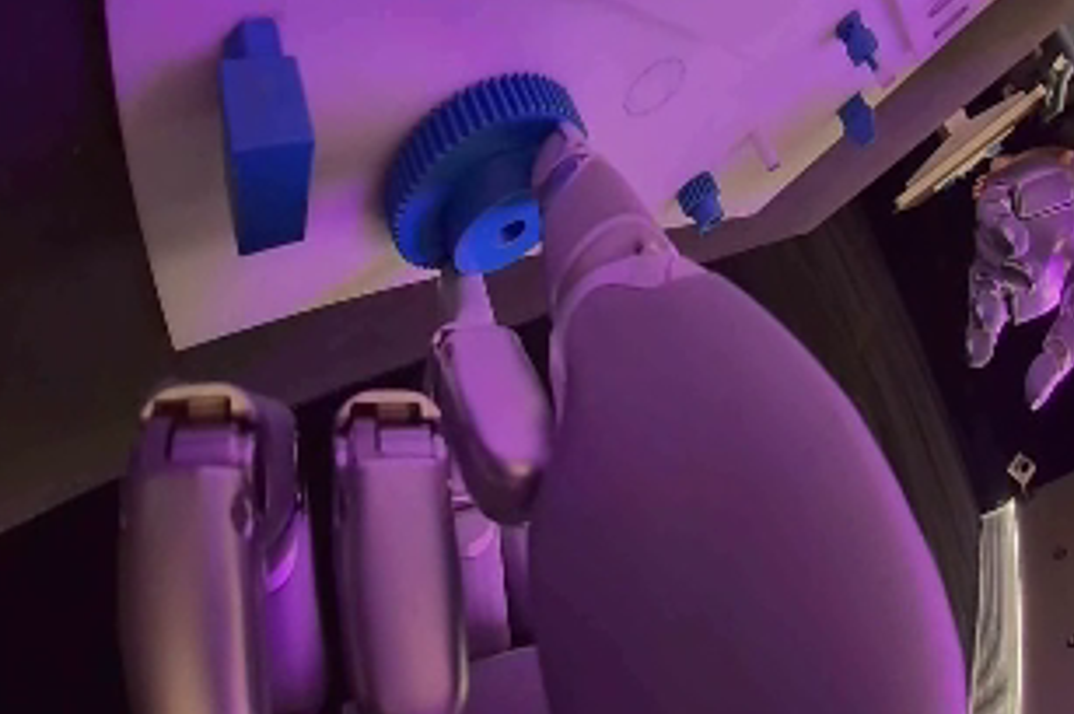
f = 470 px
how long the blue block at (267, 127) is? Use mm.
That's around 32 mm.

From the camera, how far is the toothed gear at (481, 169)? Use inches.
It's 4.4 in away.

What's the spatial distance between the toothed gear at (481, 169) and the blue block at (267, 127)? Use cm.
The distance is about 6.0 cm.

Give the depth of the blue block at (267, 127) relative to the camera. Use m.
That's 0.055 m.

